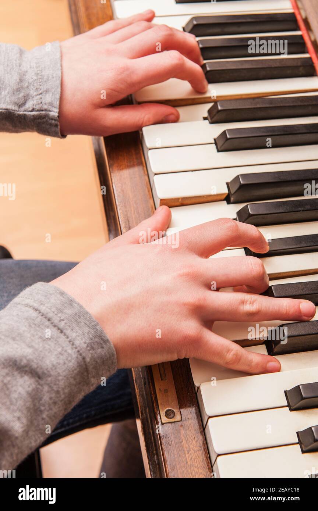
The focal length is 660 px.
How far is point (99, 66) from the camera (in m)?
0.51
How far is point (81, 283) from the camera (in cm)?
43.5
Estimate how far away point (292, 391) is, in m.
0.43
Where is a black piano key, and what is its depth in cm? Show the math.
Location: (240, 23)
Endpoints: (184, 26), (296, 21)
Span in pixels = sqrt((296 - 184)^2 + (26 - 21)^2) = 112 px
Actual span: about 9.3 cm
Distance = focal length * actual span / span in pixels = 660 * 9.3 / 112 = 54.8 cm
